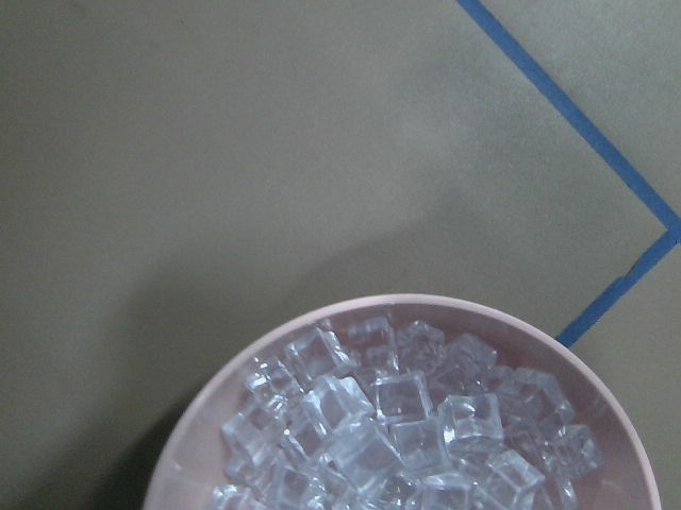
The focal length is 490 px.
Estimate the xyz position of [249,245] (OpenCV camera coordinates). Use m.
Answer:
(-0.053, -0.004, 0.282)

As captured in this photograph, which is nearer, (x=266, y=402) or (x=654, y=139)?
(x=266, y=402)

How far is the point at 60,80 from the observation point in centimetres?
27.9

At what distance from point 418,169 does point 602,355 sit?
155 mm

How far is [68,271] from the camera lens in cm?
27.8

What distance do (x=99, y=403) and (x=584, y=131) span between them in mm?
322

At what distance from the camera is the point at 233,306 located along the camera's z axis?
0.923 feet

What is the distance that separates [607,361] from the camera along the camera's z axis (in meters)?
0.291

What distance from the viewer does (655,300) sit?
11.54 inches

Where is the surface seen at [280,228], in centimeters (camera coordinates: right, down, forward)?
(-3.5, -1.4, 28.3)

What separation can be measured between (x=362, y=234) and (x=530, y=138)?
115 millimetres

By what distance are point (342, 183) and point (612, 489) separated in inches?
7.83

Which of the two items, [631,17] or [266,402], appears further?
[631,17]

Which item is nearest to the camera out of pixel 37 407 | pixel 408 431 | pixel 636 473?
pixel 636 473

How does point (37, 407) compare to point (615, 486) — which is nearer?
point (615, 486)

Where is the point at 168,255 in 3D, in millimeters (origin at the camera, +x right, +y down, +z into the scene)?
(-99, 1, 280)

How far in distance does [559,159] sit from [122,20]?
266 mm

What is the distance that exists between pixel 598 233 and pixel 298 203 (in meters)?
0.178

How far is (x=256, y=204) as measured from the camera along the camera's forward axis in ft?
0.929

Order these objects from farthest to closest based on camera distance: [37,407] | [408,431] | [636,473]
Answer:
1. [37,407]
2. [408,431]
3. [636,473]

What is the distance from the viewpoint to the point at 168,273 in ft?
0.919

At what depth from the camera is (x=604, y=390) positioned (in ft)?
0.631

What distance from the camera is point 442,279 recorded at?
0.287m
